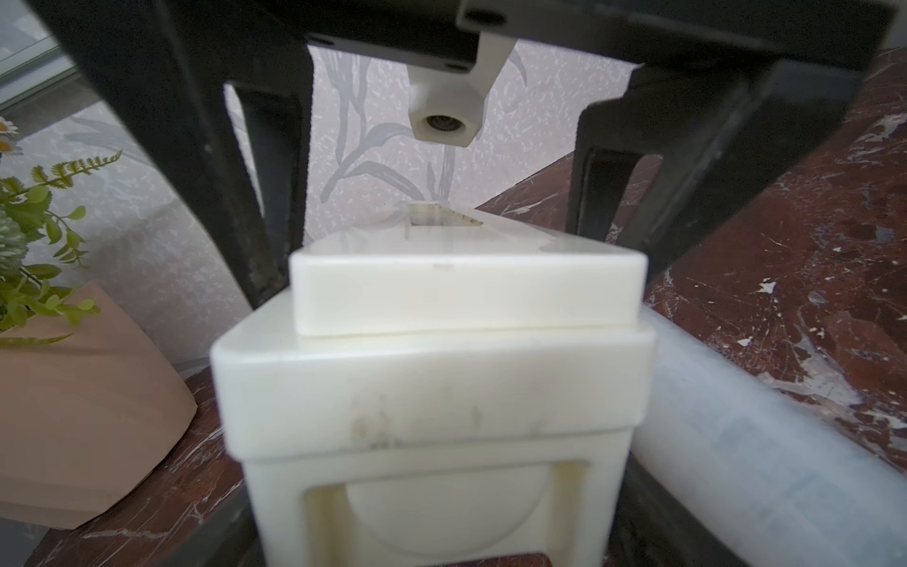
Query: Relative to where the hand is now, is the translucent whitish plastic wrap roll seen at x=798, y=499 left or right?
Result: right
